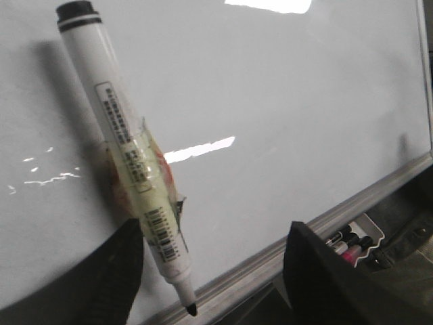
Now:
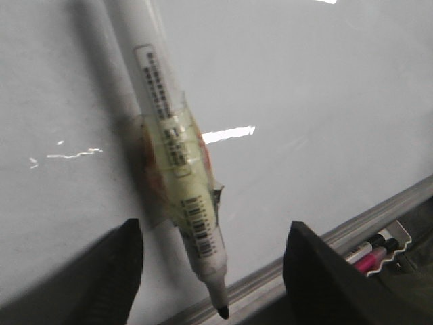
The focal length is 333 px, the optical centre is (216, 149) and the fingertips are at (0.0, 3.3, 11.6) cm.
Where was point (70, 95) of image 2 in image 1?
[41, 128]
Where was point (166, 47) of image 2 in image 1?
[123, 82]
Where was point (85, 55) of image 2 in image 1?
[54, 92]
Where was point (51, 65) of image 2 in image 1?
[24, 103]
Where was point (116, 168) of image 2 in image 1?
[86, 188]
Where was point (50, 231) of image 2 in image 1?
[29, 249]
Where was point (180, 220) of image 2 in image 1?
[145, 230]
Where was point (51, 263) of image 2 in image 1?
[32, 277]
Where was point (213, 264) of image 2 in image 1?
[177, 266]
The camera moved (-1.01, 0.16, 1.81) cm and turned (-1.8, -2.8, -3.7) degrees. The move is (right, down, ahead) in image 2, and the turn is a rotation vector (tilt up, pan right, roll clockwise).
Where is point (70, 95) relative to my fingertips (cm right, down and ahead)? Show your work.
Same point in image 1: (41, 128)
Lens distortion: small
Without the rotation = (41, 128) rotated by (1.8, 2.8, 3.7) degrees = (63, 108)
Shift in y = 108 - 95 = 13 px
Pixels from centre = 108 - 149 = -41 px
Depth = (focal length * move down - pixels from centre * move ahead) / shift = (333 * 0.16 - (-41) * 1.81) / 13 = (53.28 - (-74.21)) / 13 = 127.49 / 13 = 9.8 cm
Right of the camera = (x - centre x) * depth / focal length = (70 - 216) * 9.8 / 333 = -4.3 cm
Down from the camera = (y - centre y) * depth / focal length = (95 - 149) * 9.8 / 333 = -1.6 cm
Offset = (right, down, depth) - fingertips = (-4.3, -1.6, 9.8) - (0.0, 3.3, 11.6) = (-4.3, -4.9, -1.8) cm
Would the fingertips close on that exact spot? no
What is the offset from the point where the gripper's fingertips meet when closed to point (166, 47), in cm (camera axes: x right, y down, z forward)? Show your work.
Same point in image 1: (123, 82)
Lens distortion: small
Without the rotation = (123, 82) rotated by (1.8, 2.8, 3.7) degrees = (145, 67)
Shift in x = 145 - 166 = -21 px
Pixels from centre = 145 - 216 = -71 px
Depth = (focal length * move right - pixels from centre * move ahead) / shift = (333 * (-1.01) - (-71) * 1.81) / (-21) = (-336.33 - (-128.51)) / (-21) = -207.82 / (-21) = 9.9 cm
Right of the camera = (x - centre x) * depth / focal length = (166 - 216) * 9.9 / 333 = -1.5 cm
Down from the camera = (y - centre y) * depth / focal length = (47 - 149) * 9.9 / 333 = -3.0 cm
Offset = (right, down, depth) - fingertips = (-1.5, -3.0, 9.9) - (0.0, 3.3, 11.6) = (-1.5, -6.3, -1.7) cm
Would the fingertips close on that exact spot? no
